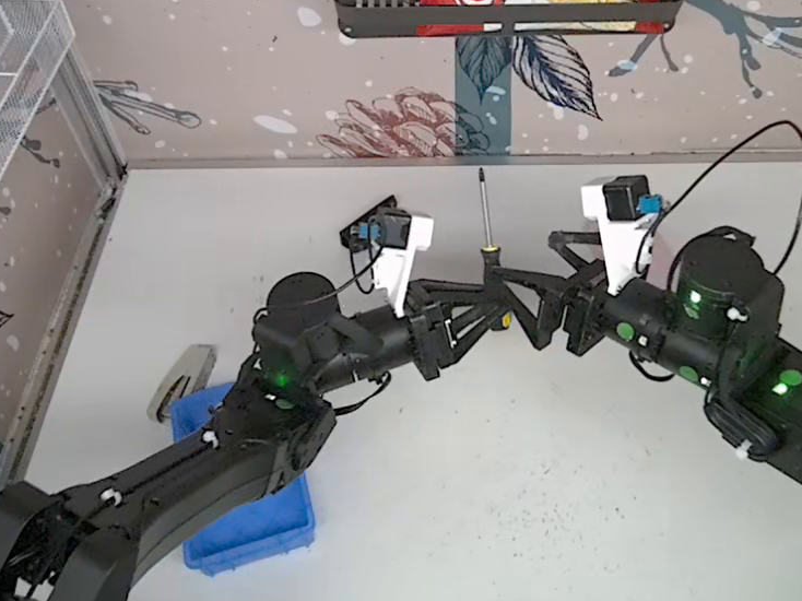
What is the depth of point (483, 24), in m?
0.920
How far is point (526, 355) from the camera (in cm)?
66.6
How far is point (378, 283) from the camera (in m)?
0.707
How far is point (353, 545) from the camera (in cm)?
85.9
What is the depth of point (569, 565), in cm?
85.2
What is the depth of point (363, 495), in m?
0.897
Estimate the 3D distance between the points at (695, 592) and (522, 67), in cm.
71.8
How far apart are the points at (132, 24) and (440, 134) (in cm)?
47.0
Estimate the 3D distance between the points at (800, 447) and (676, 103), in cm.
74.9
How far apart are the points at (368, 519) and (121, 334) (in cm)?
42.6
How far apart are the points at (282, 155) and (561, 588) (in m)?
0.762
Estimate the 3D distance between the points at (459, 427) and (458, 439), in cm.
1.8
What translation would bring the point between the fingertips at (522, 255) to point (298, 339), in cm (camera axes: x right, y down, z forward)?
-18.3, 6.1, -11.5
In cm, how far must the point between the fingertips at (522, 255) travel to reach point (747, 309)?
23.3
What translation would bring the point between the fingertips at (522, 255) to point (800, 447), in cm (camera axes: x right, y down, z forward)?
17.5, 12.6, -18.0
